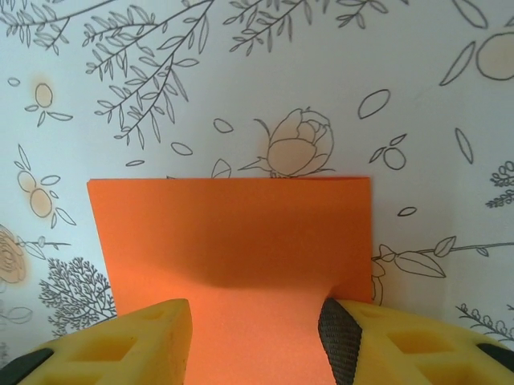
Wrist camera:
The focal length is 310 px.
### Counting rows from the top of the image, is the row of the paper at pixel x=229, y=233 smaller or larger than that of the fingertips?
The row number is smaller for the paper at pixel x=229, y=233.

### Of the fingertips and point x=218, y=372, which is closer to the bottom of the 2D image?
Point x=218, y=372 is closer to the bottom edge than the fingertips.

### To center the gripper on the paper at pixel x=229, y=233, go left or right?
It's left for the paper at pixel x=229, y=233.

